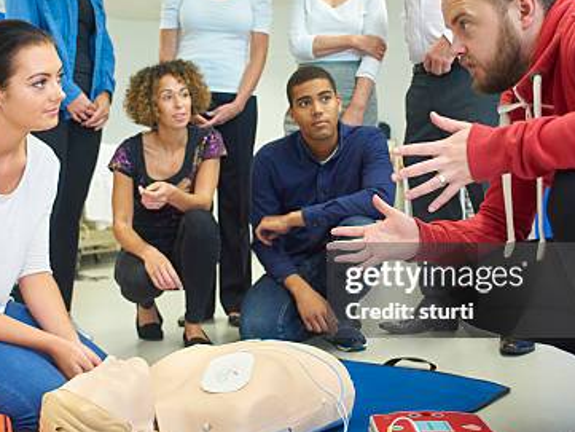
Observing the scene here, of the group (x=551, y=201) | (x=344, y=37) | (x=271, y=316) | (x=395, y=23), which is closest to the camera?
(x=551, y=201)

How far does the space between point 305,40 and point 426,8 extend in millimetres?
468

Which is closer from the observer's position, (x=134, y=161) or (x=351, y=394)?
(x=351, y=394)

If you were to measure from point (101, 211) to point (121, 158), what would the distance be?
2.95 meters

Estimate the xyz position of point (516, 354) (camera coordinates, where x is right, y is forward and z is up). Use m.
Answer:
(0.69, 2.09, -0.42)

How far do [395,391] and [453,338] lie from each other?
82 cm

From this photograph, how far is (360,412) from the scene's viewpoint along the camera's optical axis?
1.48m

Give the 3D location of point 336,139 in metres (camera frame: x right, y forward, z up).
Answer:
(0.17, 2.25, 0.26)

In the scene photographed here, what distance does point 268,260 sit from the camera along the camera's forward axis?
2188 millimetres

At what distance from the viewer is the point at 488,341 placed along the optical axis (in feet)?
7.51

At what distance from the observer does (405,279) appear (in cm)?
170

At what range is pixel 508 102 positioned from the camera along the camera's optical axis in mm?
1392

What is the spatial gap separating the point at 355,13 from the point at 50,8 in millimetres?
1149

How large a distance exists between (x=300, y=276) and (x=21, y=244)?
94cm

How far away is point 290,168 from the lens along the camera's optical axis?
89.4 inches

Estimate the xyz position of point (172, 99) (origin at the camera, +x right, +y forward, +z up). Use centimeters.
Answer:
(-40, 227, 41)

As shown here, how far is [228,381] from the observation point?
47.3 inches

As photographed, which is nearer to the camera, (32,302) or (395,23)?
(32,302)

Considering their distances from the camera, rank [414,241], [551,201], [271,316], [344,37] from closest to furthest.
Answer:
[551,201] < [414,241] < [271,316] < [344,37]

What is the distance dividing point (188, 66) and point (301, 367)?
4.70 ft

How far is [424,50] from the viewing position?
7.92 feet

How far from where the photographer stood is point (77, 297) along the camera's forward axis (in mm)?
3491

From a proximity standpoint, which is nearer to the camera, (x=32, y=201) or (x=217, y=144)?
(x=32, y=201)
